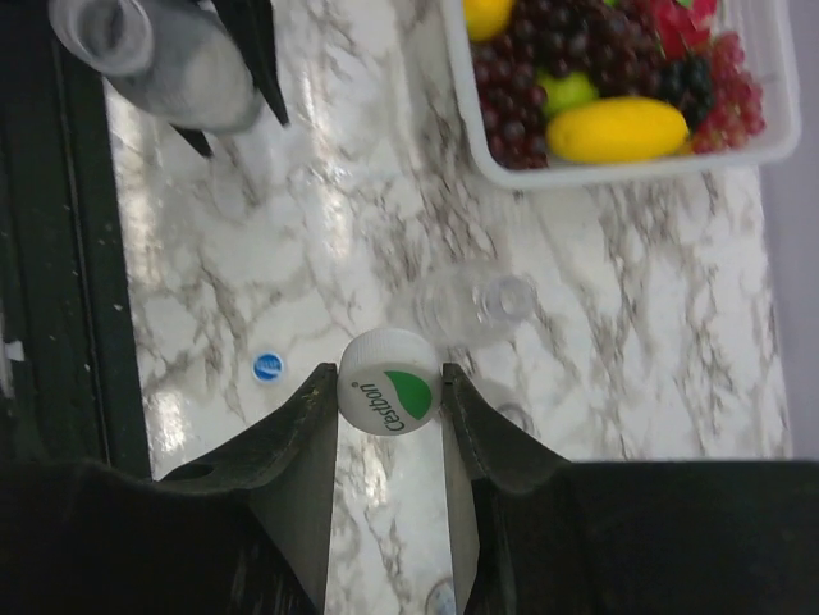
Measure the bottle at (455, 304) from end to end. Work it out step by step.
True size: about 15.2 cm
Edges: (392, 304), (535, 304)
Apparent size = 535 - 392 = 143 px
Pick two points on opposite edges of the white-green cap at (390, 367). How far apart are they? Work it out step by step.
True size: about 3.3 cm
Edges: (390, 328), (390, 434)
Apparent size = 434 - 328 = 106 px
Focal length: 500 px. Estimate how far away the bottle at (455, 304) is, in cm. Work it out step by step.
Depth = focal length * true size / apparent size = 500 * 15.2 / 143 = 53.1 cm
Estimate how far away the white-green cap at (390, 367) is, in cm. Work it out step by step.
Depth = focal length * true size / apparent size = 500 * 3.3 / 106 = 15.6 cm
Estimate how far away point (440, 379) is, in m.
0.147
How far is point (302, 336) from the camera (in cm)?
46.9
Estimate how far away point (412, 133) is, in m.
0.500
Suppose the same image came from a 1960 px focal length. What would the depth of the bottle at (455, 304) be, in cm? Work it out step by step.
Depth = focal length * true size / apparent size = 1960 * 15.2 / 143 = 208.3 cm
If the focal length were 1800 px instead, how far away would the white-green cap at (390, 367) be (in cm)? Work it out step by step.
Depth = focal length * true size / apparent size = 1800 * 3.3 / 106 = 56.0 cm
